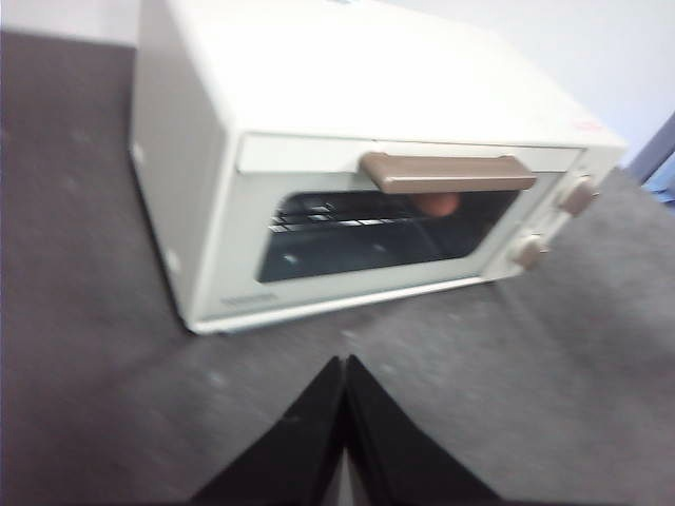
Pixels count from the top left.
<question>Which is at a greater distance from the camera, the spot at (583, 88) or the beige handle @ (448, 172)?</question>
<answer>My answer is the spot at (583, 88).</answer>
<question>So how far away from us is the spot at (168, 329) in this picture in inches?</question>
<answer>The camera is 14.7 inches from the spot at (168, 329).</answer>
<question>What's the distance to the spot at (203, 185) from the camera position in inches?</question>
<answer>It's 10.9 inches away.</answer>
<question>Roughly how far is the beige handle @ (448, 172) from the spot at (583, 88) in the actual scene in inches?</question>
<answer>Best guess: 36.2 inches.</answer>
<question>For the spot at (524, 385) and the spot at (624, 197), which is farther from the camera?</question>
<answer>That's the spot at (624, 197).</answer>
